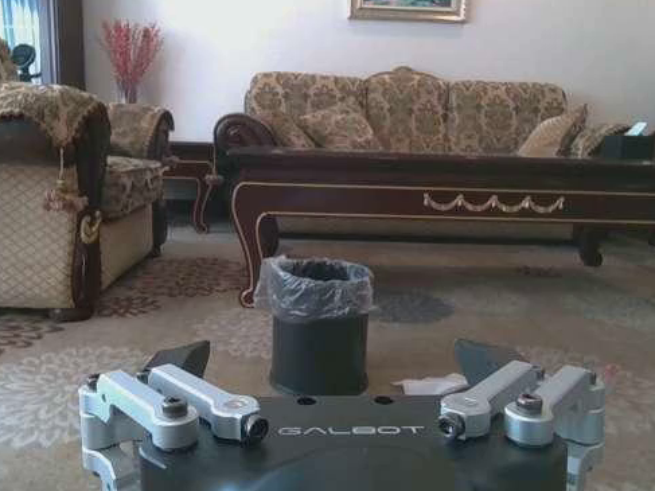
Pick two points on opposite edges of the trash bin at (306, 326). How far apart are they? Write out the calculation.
Actual size ≈ 20.0 cm
Opposite edges: (273, 325), (366, 328)
Apparent size = sqrt((366 - 273)^2 + (328 - 325)^2) = 93 px
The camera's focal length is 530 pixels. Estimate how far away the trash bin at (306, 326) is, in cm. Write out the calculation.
Depth = focal length * actual size / apparent size = 530 * 20.0 / 93 = 114.0 cm
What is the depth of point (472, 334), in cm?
155.5
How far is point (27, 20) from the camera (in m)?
3.21
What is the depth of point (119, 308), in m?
1.69
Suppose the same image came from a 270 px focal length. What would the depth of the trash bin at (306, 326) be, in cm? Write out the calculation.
Depth = focal length * actual size / apparent size = 270 * 20.0 / 93 = 58.1 cm
